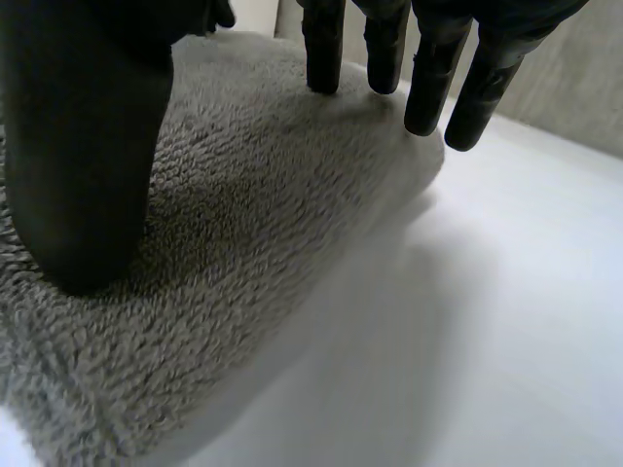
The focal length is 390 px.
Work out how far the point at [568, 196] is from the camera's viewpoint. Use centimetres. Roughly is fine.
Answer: 39 cm
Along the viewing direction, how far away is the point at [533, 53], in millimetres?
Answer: 552 mm
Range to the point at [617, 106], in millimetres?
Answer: 505 mm
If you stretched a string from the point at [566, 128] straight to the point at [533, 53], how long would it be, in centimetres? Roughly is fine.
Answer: 12 cm
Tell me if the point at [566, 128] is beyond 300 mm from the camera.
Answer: yes
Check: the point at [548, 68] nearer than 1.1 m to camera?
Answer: yes
